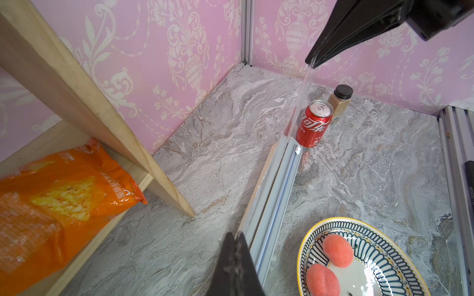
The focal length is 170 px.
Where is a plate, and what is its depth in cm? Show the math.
Pixel: (382, 272)
Opposite edges: (298, 256), (407, 256)
Span in pixels = 407 - 298 = 109 px
True span ~ 19.2 cm
Depth = focal length * true span / span in pixels = 170 * 19.2 / 109 = 29.9 cm
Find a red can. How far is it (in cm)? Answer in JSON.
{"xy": [318, 112], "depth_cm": 39.1}
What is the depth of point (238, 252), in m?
0.077
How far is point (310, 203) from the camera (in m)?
0.389
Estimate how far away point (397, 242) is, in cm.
33.8
